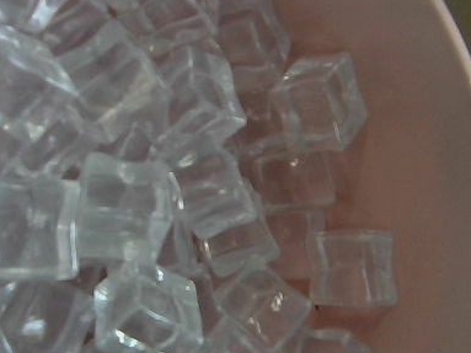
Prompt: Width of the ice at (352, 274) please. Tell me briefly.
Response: Measured across, the ice at (352, 274) comes to 1.0 in.

